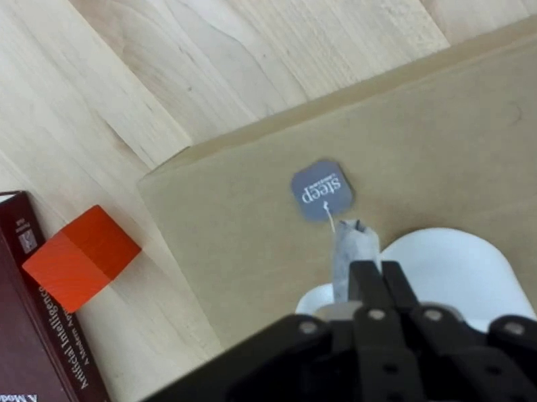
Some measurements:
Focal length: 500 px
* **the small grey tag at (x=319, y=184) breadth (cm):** 3
